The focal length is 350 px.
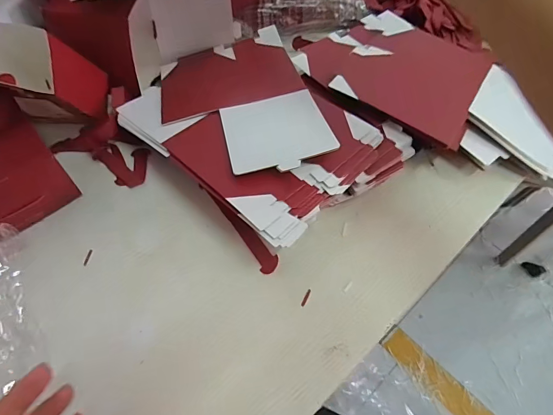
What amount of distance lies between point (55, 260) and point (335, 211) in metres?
0.274

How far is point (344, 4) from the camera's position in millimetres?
530

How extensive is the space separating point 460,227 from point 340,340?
0.174 meters

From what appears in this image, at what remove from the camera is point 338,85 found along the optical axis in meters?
0.390

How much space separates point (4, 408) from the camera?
6.83 inches

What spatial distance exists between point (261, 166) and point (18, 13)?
1.278 feet

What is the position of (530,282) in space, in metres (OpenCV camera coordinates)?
(0.781, 0.231, 1.076)

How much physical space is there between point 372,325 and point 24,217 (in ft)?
1.087

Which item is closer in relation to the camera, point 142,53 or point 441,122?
point 441,122

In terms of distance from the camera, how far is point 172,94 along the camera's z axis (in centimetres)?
42.0

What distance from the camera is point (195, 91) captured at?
425 mm

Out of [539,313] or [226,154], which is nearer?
[226,154]

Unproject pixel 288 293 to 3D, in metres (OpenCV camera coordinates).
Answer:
(0.011, 0.079, 0.323)

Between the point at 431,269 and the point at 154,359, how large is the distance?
263mm

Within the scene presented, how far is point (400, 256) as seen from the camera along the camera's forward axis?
1.136ft

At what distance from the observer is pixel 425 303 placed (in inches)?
40.83

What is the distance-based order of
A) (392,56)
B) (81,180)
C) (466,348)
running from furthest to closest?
1. (466,348)
2. (392,56)
3. (81,180)

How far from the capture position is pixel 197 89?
427mm

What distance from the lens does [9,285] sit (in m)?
0.294

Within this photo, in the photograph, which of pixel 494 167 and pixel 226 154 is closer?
pixel 226 154

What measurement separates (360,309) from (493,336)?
92.0 cm

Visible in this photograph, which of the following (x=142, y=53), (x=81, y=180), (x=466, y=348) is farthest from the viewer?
(x=466, y=348)

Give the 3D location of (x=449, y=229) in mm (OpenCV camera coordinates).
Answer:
(177, 23, 359)
